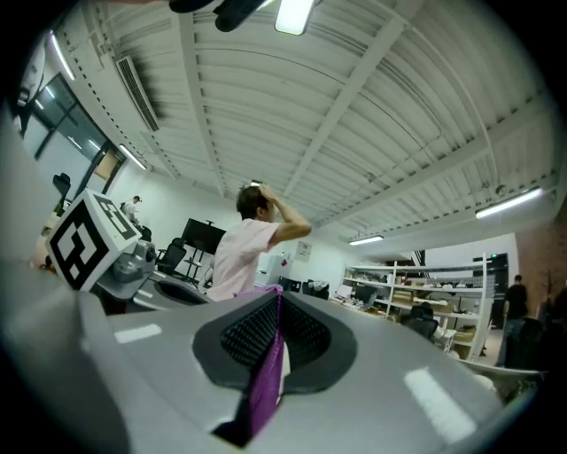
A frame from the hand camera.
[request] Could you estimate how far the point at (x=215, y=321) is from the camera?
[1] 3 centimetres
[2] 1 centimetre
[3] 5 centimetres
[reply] 3
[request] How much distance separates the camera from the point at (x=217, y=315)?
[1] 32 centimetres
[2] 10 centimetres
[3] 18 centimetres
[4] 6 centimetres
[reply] 4
